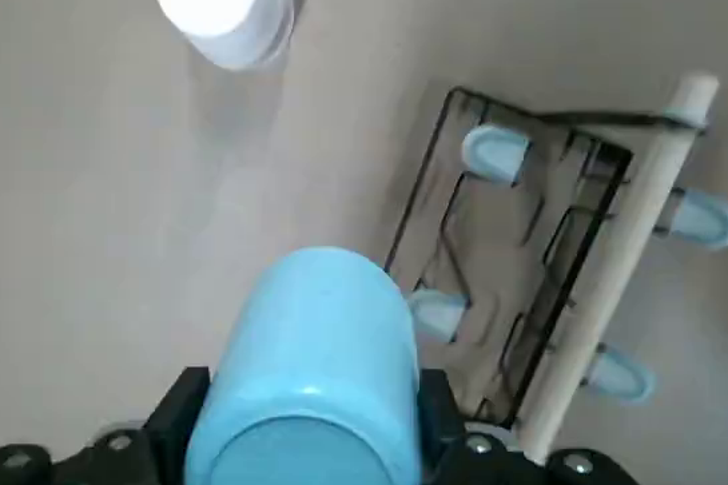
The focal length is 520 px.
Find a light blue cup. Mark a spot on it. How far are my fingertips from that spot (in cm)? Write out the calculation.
Where the fingertips would meet: at (316, 389), depth ≈ 15.6 cm
Light blue cup: at (305, 446), depth ≈ 11.1 cm
Ahead = object depth − fingertip depth = 11.1 − 15.6 = -4.5 cm
Right of the fingertips ≈ 0.0 cm
Down from the fingertips ≈ -0.2 cm
Straight-line distance = √(ahead² + right² + down²) = √((-4.5)² + 0.0² + (-0.2)²) = 4.5 cm
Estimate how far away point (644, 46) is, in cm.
35.1
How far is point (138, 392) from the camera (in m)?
0.405
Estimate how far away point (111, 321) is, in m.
0.398
